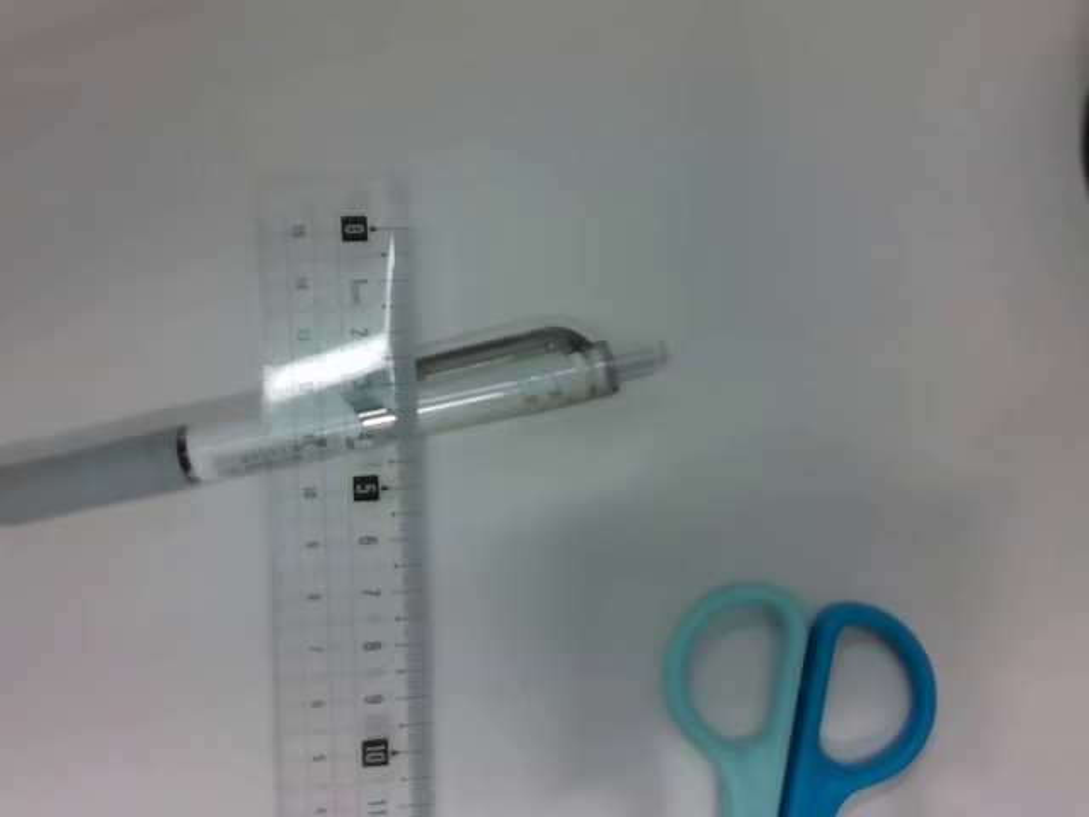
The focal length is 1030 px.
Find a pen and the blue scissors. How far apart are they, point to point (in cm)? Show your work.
Pen: pixel (341, 417), depth ≈ 20.4 cm
Blue scissors: pixel (802, 683), depth ≈ 20.2 cm
Offset in the image plane ≈ 10.4 cm
Depth offset = 20.4 − 20.2 = 0.2 cm
Distance = √(offset in the image plane² + depth offset²) = √(10.4² + 0.2²) = 10.4 cm
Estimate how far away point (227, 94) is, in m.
0.217
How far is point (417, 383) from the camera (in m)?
0.203
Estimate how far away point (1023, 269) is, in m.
0.216
